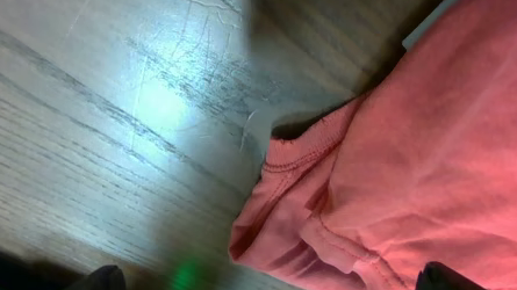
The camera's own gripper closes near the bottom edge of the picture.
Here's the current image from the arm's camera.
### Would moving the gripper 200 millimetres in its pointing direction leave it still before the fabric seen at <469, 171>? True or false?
False.

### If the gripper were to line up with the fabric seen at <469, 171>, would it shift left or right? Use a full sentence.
In the photo, the fabric seen at <469, 171> is found to the right of the gripper.

